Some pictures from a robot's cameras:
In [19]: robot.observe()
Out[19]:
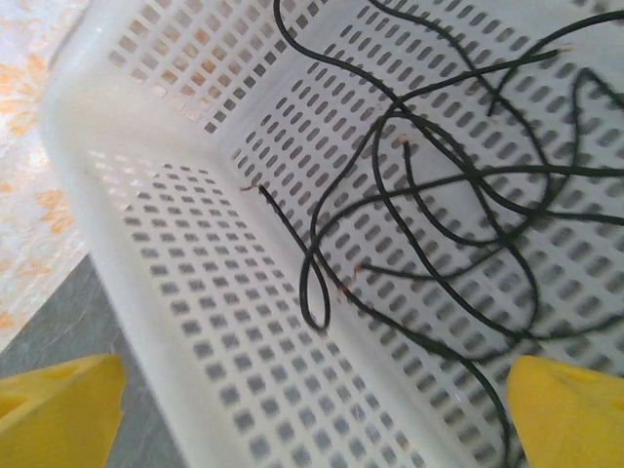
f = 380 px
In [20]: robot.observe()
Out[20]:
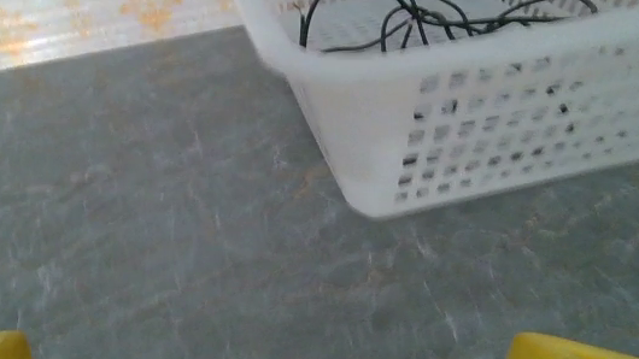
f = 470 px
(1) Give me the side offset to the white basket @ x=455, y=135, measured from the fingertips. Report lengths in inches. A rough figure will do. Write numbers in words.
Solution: right by three inches
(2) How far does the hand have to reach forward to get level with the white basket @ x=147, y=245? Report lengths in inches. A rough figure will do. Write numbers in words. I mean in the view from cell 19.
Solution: three inches
